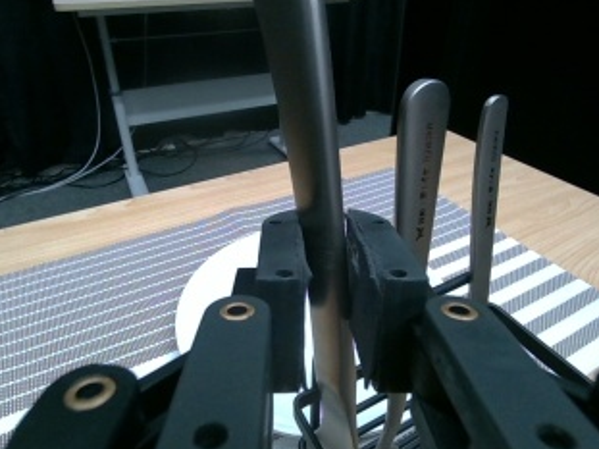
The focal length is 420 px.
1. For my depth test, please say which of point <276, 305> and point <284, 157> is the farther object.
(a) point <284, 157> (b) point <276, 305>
a
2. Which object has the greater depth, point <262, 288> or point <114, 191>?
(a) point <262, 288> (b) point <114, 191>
b
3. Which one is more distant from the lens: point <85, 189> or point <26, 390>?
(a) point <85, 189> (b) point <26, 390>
a
